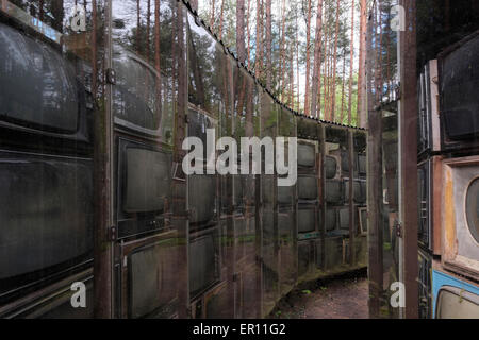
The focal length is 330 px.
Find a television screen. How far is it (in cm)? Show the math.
Location: (135, 91)
Endpoints: (119, 46), (147, 129)
Apparent size = sqrt((147 - 119)^2 + (129 - 46)^2) = 88 px
Actual size ≈ 43.0 cm
Depth = focal length * actual size / apparent size = 330 * 43.0 / 88 = 161.2 cm
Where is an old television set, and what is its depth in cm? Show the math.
Location: (142, 187)
Endpoints: (141, 233), (144, 143)
Apparent size = sqrt((144 - 141)^2 + (233 - 143)^2) = 90 px
Actual size ≈ 44.3 cm
Depth = focal length * actual size / apparent size = 330 * 44.3 / 90 = 162.4 cm
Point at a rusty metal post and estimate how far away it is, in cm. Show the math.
Location: (375, 185)
Endpoints: (370, 19), (377, 317)
Apparent size = sqrt((377 - 370)^2 + (317 - 19)^2) = 298 px
Actual size ≈ 196.0 cm
Depth = focal length * actual size / apparent size = 330 * 196.0 / 298 = 217.0 cm
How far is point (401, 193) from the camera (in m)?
1.761
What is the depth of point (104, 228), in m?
1.457
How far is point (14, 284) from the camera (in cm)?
115.8
